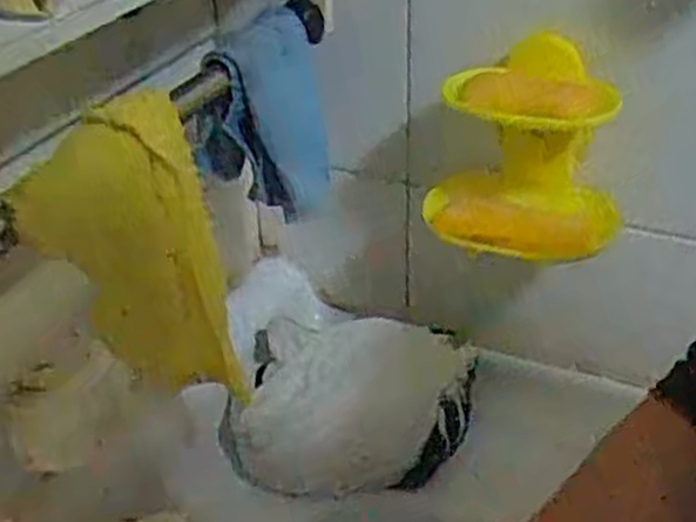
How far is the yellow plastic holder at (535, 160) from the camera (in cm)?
58.9
